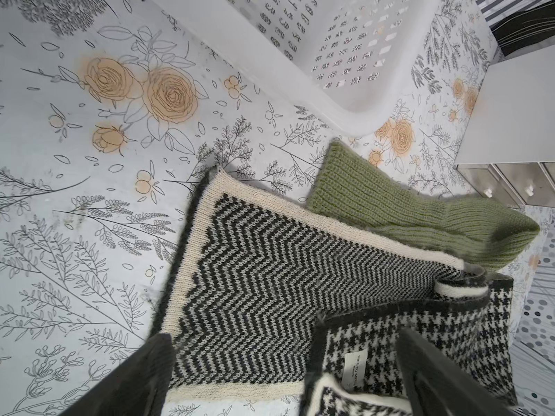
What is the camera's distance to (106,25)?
0.164 m

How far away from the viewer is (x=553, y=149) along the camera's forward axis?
282 mm

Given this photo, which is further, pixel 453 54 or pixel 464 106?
pixel 464 106

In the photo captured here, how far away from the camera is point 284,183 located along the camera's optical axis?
24.1 centimetres

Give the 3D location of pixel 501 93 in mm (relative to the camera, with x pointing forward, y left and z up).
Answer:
(343, -333, 159)

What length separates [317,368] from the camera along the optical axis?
0.290m

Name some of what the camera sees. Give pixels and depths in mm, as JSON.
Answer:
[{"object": "green knitted scarf", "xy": [413, 205], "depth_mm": 331}]

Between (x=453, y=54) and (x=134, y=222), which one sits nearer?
(x=134, y=222)

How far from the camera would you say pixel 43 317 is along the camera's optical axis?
0.558ft

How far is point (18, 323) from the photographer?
0.541 feet

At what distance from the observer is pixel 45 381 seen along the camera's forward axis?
6.91 inches

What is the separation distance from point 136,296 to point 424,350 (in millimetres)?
205

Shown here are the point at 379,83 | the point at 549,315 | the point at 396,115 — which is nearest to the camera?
the point at 379,83

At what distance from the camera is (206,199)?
0.671ft

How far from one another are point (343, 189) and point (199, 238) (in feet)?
0.548

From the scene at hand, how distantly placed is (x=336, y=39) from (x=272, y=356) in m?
0.307

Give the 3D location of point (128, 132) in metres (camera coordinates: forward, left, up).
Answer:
(0.178, 0.112, 0.053)

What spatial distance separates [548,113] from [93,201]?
509 mm
